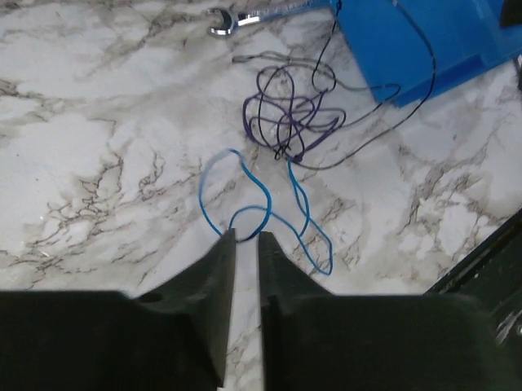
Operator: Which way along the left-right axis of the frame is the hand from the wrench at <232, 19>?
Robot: right
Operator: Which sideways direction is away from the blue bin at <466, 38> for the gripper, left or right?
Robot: left
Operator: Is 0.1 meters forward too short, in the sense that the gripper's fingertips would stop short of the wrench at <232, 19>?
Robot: yes
